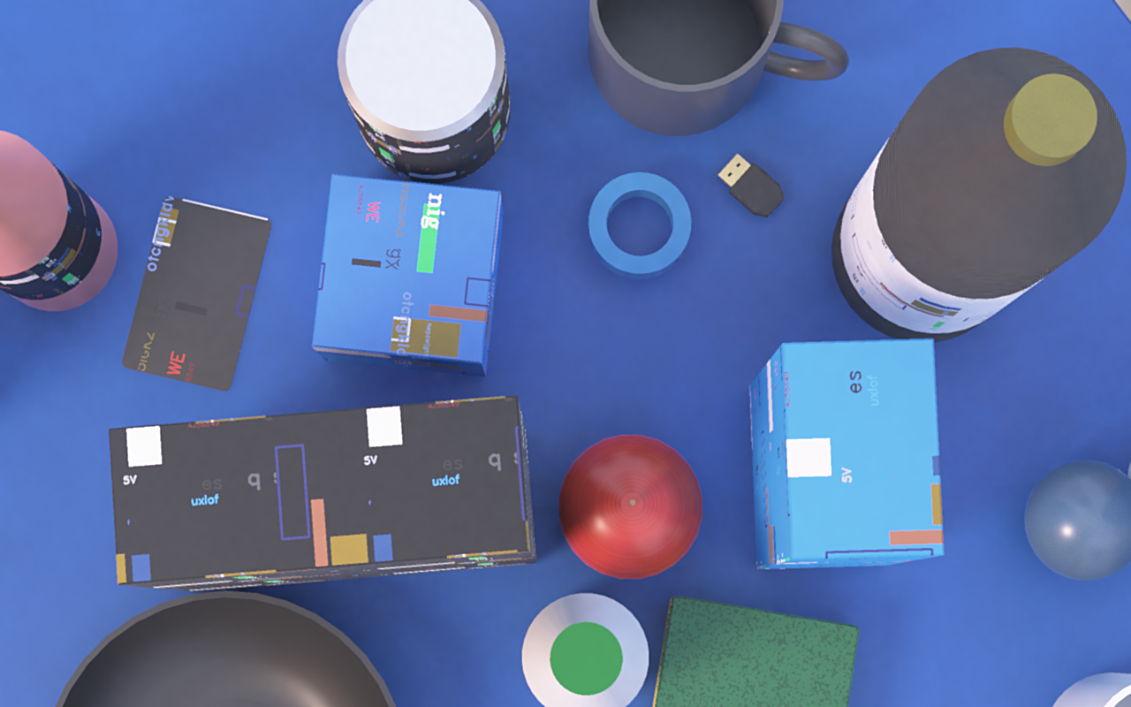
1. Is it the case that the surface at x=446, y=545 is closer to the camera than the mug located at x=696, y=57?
yes
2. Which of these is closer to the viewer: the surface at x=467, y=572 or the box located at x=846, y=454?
The box located at x=846, y=454 is the nearer one.
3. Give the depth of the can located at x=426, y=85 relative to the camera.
The can located at x=426, y=85 sits about 1037mm away.
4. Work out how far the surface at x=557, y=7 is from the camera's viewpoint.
Depth: 1154mm.
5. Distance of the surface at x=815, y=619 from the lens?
1093mm.
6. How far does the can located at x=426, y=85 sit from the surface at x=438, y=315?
I get 108mm.
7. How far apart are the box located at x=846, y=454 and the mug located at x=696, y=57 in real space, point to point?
It comes to 273mm.
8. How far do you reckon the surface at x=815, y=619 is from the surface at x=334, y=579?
225mm
